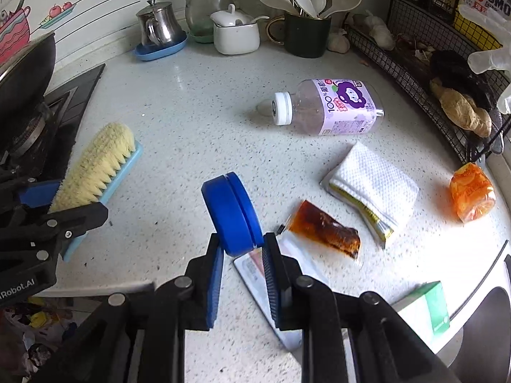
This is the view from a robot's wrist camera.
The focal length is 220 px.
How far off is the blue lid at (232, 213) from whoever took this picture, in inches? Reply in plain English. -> The camera is separated from the blue lid at (232, 213) by 4 inches.
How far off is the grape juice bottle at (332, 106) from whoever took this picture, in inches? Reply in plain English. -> The camera is separated from the grape juice bottle at (332, 106) by 9 inches.
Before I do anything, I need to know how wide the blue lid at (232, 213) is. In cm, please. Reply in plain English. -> Side to side, the width of the blue lid at (232, 213) is about 2 centimetres.
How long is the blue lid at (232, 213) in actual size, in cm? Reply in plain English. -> Measured end to end, the blue lid at (232, 213) is approximately 4 centimetres.
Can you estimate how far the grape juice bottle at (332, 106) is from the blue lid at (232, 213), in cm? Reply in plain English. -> As the crow flies, the blue lid at (232, 213) to the grape juice bottle at (332, 106) is 18 centimetres.
